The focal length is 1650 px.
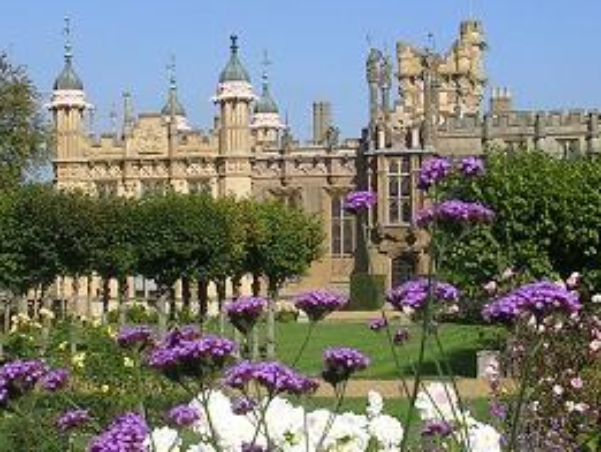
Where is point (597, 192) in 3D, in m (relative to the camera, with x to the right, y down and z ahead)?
(4.76, -0.54, 26.36)

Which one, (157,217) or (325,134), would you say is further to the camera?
(325,134)

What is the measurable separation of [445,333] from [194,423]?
32.8m

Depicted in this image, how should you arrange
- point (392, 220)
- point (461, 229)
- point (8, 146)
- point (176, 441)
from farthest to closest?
point (392, 220) > point (8, 146) > point (176, 441) > point (461, 229)

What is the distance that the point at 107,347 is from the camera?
1744 centimetres

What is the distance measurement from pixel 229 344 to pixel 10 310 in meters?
42.6

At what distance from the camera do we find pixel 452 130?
216 feet

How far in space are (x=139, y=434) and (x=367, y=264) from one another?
5867 centimetres

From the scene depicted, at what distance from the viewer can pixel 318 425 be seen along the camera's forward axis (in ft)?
19.7

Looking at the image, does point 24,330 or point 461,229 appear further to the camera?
point 24,330

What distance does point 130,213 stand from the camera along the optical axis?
35.7m

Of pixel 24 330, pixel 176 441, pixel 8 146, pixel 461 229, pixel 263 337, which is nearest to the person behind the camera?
pixel 461 229

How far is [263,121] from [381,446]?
71.3m

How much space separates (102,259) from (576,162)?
10.9 meters

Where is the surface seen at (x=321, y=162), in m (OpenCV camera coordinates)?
(0.87, -2.65, 69.27)

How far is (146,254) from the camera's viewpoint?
35.7 metres

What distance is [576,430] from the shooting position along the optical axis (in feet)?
34.1

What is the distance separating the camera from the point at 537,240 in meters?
26.4

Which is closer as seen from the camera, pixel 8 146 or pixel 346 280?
pixel 8 146

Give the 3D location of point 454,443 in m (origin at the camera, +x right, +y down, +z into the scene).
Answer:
(0.62, 0.88, 6.61)

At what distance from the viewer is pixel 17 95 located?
47.7 meters

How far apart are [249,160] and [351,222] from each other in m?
6.01

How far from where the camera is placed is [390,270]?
63736 millimetres
